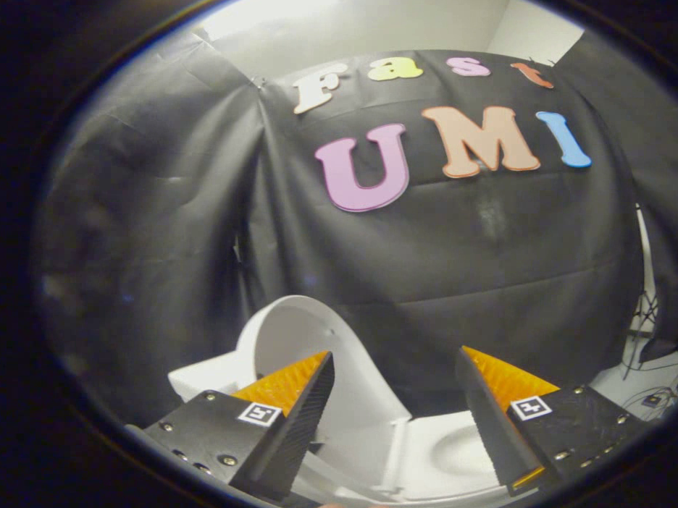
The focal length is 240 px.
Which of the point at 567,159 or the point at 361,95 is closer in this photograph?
the point at 567,159

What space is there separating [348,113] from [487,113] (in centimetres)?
51.7

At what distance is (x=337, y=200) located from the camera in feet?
2.44

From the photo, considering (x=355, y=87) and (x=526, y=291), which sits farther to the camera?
(x=355, y=87)

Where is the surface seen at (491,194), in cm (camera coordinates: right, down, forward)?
(44.1, -21.5, 58.1)

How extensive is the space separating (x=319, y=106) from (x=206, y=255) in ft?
2.58

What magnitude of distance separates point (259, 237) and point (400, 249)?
1.548 ft

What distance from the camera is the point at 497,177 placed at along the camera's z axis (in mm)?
575

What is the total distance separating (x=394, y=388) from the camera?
636 millimetres

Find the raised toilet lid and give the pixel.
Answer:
(302,333)

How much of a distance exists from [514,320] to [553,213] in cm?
41.7

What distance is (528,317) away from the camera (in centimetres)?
50.0

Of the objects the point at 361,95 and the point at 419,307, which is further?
the point at 361,95

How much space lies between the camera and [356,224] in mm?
713

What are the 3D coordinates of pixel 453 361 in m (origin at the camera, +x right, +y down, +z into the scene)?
(0.321, 0.370, 0.576)

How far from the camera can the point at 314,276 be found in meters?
0.75

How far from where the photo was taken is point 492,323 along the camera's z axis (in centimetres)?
54.4

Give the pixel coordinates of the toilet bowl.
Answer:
(447, 449)

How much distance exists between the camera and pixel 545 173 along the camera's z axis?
0.52m
